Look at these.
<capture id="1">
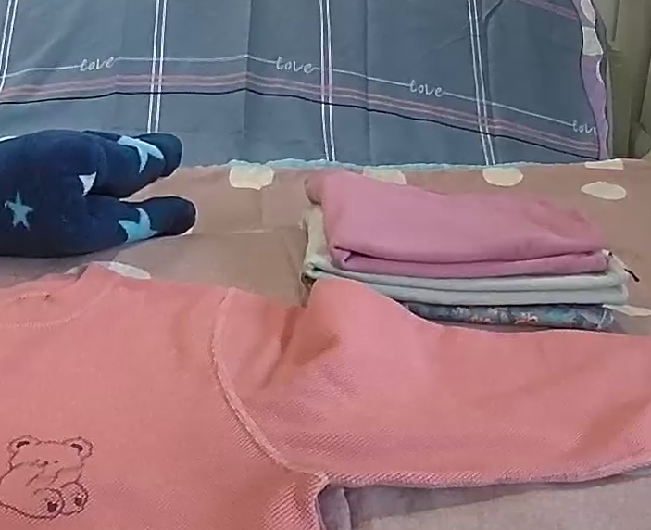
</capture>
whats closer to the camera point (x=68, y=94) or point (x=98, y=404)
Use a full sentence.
In the depth comparison of point (x=68, y=94) and point (x=98, y=404), the closer one is point (x=98, y=404).

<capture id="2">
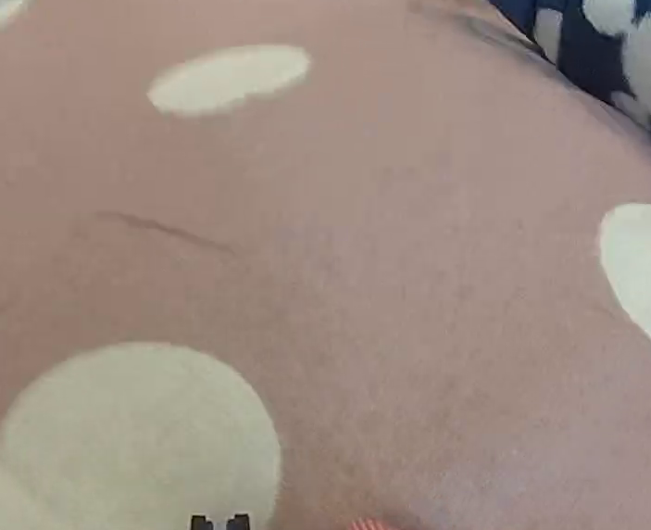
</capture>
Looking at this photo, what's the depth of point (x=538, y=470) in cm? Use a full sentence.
Looking through the camera, point (x=538, y=470) is about 13.1 cm away.

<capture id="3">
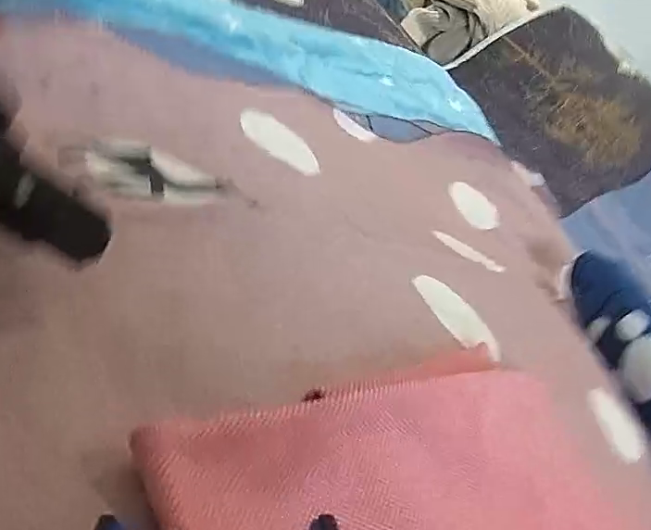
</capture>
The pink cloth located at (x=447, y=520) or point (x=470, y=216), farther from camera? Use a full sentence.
When the pink cloth located at (x=447, y=520) and point (x=470, y=216) are compared by camera distance, the farther is point (x=470, y=216).

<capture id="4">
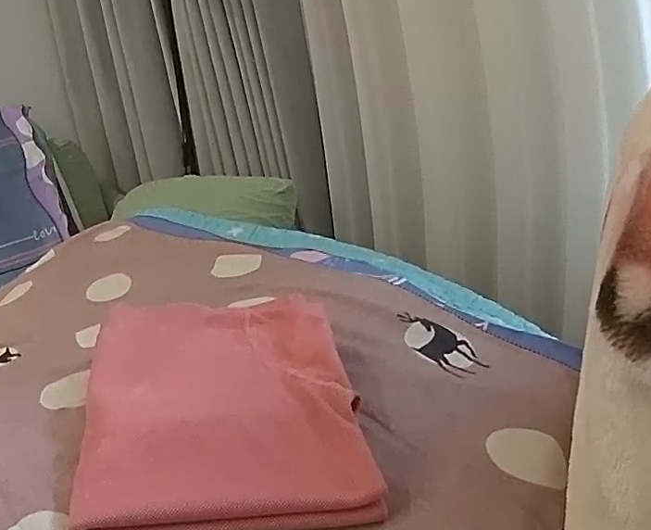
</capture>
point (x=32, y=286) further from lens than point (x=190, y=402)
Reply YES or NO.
YES

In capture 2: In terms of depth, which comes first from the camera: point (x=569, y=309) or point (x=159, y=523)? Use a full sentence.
Comparing point (x=569, y=309) and point (x=159, y=523), the smaller distance from the camera belongs to point (x=159, y=523).

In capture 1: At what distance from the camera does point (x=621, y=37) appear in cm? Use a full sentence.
Along the camera's viewing axis, point (x=621, y=37) is 135.3 cm out.

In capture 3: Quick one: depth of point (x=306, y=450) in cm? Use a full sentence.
The depth of point (x=306, y=450) is 15.5 cm.

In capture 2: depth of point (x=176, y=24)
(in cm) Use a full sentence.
From where the picture was taken, point (x=176, y=24) is about 28.4 cm away.

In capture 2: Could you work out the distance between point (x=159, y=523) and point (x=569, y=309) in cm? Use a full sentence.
As the crow flies, point (x=159, y=523) to point (x=569, y=309) is 13.1 cm.

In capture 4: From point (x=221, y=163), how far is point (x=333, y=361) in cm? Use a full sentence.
Taking depth into account, point (x=221, y=163) and point (x=333, y=361) are 93.6 cm apart.

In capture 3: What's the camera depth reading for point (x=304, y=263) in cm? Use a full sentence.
From where the picture was taken, point (x=304, y=263) is about 27.2 cm away.

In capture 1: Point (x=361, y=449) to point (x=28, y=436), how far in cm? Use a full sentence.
A string stretched from point (x=361, y=449) to point (x=28, y=436) would measure 16.4 cm.

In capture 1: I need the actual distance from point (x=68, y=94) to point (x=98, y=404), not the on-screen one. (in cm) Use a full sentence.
The 3D distance between point (x=68, y=94) and point (x=98, y=404) comes to 84.3 cm.

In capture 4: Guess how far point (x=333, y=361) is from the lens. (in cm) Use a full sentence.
Point (x=333, y=361) lies at roughly 41.6 cm from the camera.

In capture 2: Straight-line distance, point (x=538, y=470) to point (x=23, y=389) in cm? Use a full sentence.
The actual distance between point (x=538, y=470) and point (x=23, y=389) is close to 13.4 cm.

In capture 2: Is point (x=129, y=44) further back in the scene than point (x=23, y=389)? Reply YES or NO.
YES

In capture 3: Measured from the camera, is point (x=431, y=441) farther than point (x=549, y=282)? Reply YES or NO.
NO

